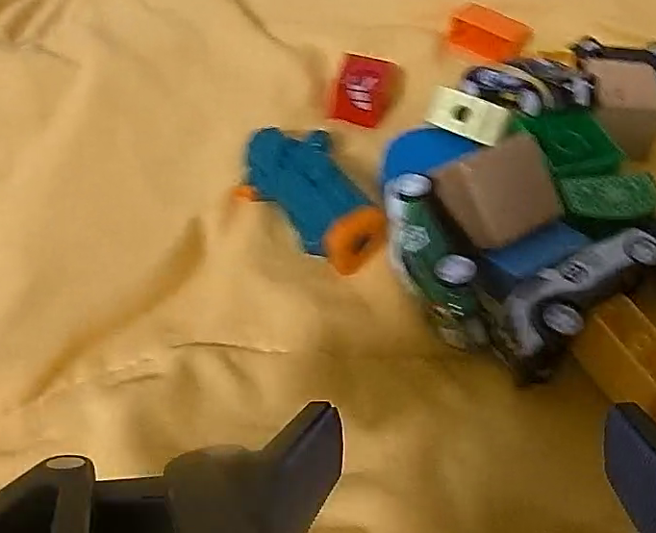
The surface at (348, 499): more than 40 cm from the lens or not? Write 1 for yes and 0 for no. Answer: 0
